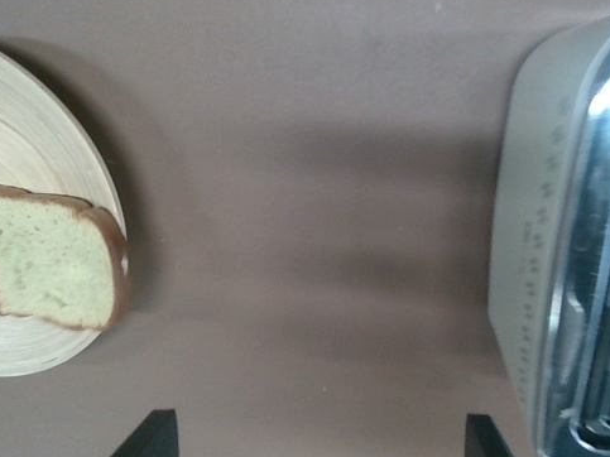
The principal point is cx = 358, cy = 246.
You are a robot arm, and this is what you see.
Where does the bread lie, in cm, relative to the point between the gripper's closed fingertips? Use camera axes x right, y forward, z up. (-23.4, 22.9, 5.9)
